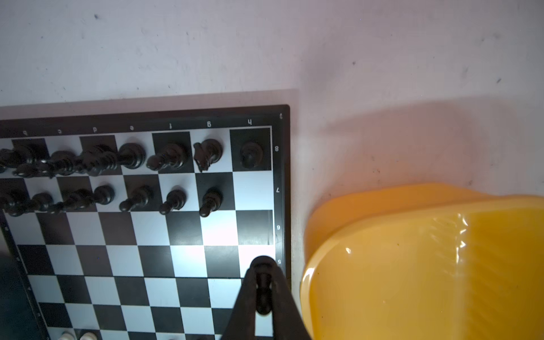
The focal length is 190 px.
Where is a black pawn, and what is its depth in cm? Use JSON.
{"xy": [176, 199], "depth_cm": 15.6}
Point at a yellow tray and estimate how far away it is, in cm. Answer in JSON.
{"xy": [425, 257], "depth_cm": 17.3}
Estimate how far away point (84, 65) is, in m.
0.161
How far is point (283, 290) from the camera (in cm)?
7.5
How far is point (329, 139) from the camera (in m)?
0.159
